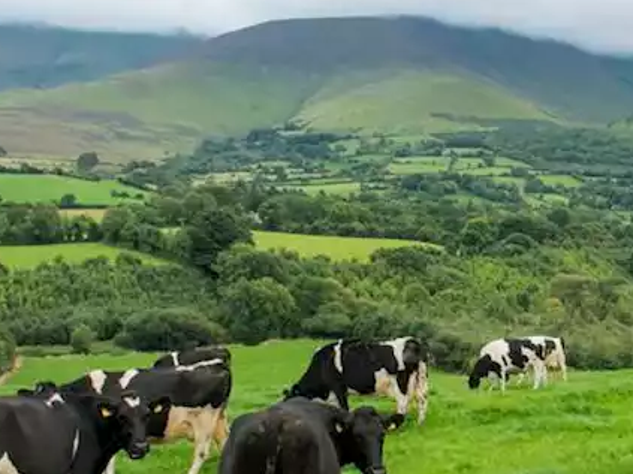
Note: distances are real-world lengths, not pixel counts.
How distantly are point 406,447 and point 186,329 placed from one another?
6279 centimetres

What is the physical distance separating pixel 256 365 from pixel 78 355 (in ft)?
76.0

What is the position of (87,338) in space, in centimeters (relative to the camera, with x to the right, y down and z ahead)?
(-1554, 702, 8192)

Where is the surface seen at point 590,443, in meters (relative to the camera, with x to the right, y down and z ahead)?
(4.99, 3.78, 19.51)

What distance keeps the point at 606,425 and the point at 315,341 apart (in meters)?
53.0

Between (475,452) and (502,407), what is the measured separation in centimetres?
505

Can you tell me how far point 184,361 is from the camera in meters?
27.8

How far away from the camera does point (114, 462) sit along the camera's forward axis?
65.5 ft

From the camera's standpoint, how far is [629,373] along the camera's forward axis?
121 ft

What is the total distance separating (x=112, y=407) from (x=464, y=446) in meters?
7.79

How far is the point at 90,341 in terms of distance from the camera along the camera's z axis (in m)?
81.6

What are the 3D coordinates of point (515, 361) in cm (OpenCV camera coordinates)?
(619, 387, 3349)

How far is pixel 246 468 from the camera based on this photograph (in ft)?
38.2

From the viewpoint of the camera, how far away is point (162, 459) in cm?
2057

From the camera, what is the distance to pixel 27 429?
1342 cm

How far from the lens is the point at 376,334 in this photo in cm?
8106

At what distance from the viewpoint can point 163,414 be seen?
56.3 ft
